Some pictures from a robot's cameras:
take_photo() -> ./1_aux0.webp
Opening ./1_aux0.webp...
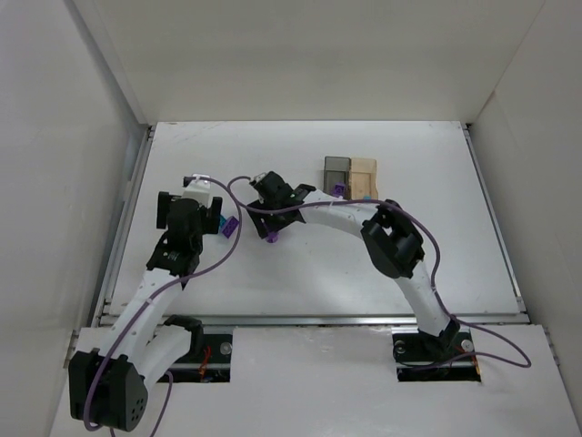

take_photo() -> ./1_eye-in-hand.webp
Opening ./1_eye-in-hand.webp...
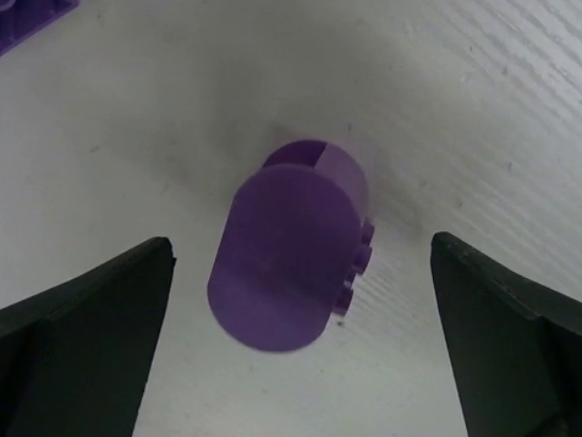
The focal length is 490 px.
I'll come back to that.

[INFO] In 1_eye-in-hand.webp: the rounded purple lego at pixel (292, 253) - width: 4 centimetres
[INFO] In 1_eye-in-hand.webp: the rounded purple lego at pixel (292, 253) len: 7 centimetres
